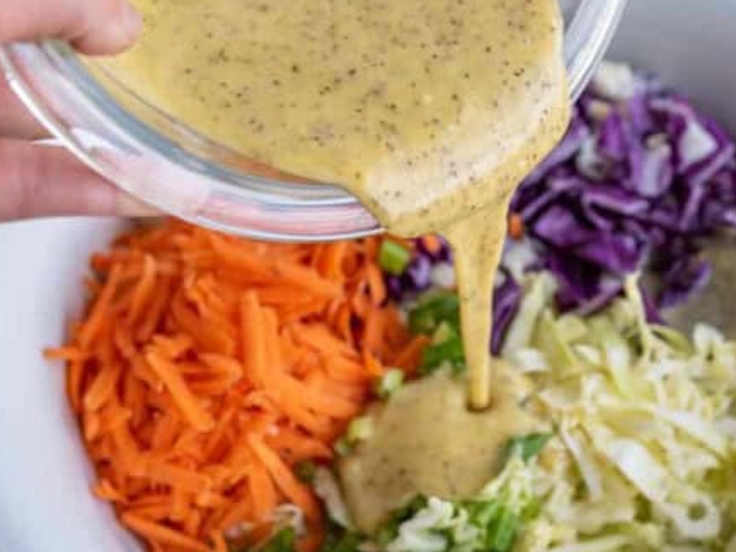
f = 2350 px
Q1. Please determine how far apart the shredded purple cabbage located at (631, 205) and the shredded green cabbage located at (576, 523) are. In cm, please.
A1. 10.1 centimetres

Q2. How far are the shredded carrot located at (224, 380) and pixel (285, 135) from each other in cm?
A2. 9.5 centimetres

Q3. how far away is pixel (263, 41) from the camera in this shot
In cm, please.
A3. 51.5 centimetres

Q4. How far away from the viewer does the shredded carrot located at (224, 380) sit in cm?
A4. 57.8 centimetres

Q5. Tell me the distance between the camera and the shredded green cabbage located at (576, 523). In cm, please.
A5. 58.4 centimetres

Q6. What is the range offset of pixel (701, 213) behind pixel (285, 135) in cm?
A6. 14.4 centimetres

